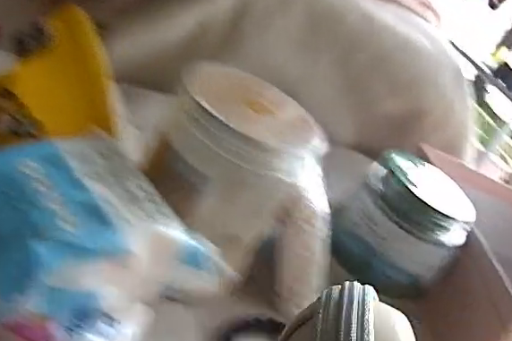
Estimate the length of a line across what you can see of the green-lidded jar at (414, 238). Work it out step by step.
Real span ≈ 7.4 cm
Endpoints: (357, 189), (447, 267)
Span in the image = sqrt((447 - 357)^2 + (267 - 189)^2) = 119 px
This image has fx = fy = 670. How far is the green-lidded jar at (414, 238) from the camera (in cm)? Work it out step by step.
Distance from the camera = focal length * real span / span in the image = 670 * 7.4 / 119 = 41.7 cm
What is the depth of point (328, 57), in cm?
51.6
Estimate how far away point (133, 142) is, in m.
0.419
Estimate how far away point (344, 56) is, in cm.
52.1
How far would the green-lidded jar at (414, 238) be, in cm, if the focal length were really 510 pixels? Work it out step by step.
Distance from the camera = focal length * real span / span in the image = 510 * 7.4 / 119 = 31.7 cm
